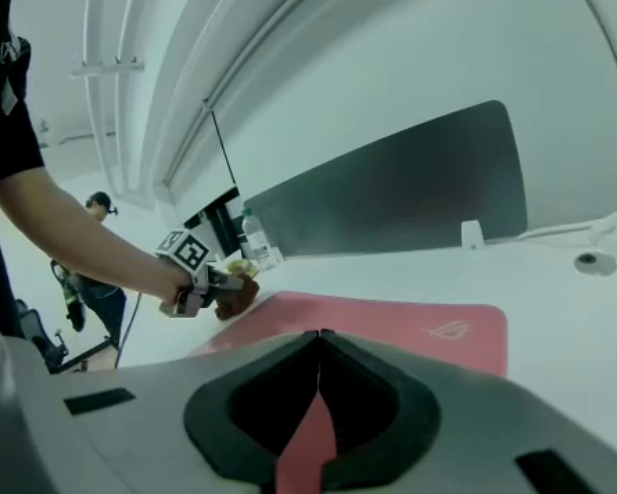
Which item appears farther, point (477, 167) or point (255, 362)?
point (477, 167)

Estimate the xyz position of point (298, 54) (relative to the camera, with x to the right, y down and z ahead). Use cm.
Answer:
(-5.1, -76.4, 64.7)

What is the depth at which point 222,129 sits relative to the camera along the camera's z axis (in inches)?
46.23

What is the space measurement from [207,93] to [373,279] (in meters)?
1.465

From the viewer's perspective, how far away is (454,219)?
0.343 meters

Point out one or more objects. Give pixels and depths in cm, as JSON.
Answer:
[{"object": "cloth", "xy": [233, 290], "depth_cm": 46.8}]

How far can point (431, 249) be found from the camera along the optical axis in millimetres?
399

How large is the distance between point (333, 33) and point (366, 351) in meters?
0.911

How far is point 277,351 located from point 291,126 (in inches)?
36.57

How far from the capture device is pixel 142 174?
2192 mm

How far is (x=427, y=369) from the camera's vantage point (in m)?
0.069

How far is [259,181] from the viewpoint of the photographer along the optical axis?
111.5 centimetres

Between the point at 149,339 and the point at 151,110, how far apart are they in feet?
5.390

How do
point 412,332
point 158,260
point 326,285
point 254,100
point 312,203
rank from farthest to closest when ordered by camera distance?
1. point 254,100
2. point 312,203
3. point 326,285
4. point 158,260
5. point 412,332

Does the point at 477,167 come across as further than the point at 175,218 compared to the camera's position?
No

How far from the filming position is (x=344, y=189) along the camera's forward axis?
469 millimetres

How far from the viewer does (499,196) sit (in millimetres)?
272

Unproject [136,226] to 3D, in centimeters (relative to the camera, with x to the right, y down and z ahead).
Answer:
(-236.0, -22.6, 245.8)
